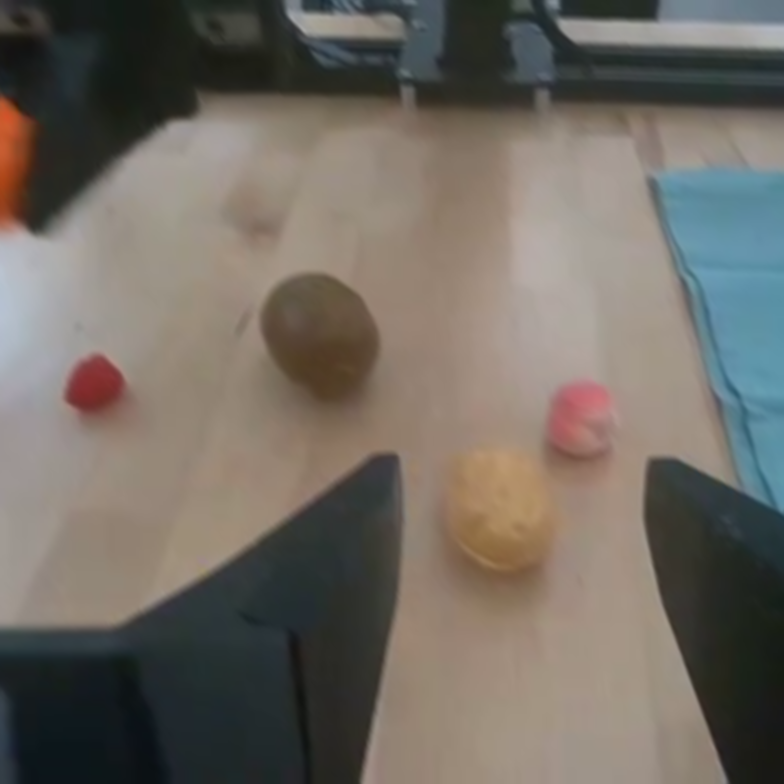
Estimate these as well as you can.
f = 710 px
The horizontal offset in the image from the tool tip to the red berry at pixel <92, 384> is 18.0 centimeters to the left.
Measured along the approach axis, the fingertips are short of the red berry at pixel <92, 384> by 21.5 centimeters.
